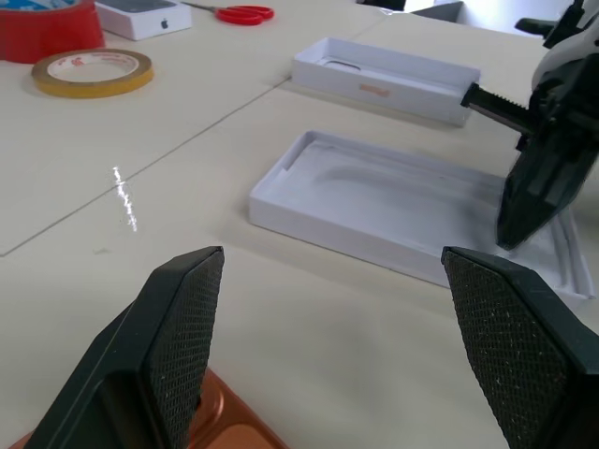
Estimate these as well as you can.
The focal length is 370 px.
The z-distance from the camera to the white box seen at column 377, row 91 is 35.1 cm.
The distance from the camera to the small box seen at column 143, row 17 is 44.8 cm.
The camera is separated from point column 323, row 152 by 27.4 cm.
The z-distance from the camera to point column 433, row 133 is 32.0 cm.
